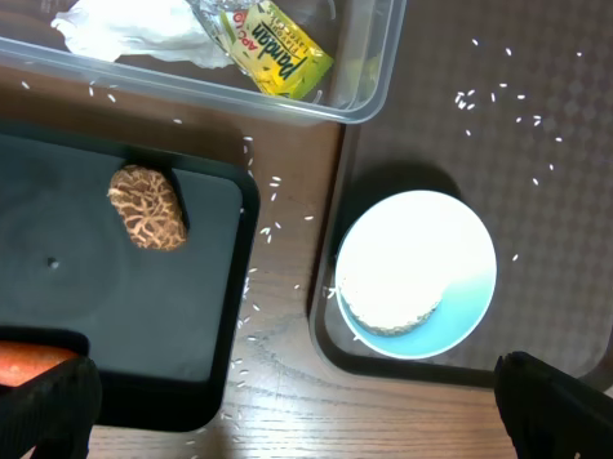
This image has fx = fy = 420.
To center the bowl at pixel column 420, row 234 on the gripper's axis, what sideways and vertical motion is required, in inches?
right: 3.7 in, down: 2.9 in
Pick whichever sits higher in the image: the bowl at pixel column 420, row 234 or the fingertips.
the bowl at pixel column 420, row 234
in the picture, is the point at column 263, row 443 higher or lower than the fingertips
lower
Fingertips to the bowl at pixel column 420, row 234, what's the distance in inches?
9.7 in
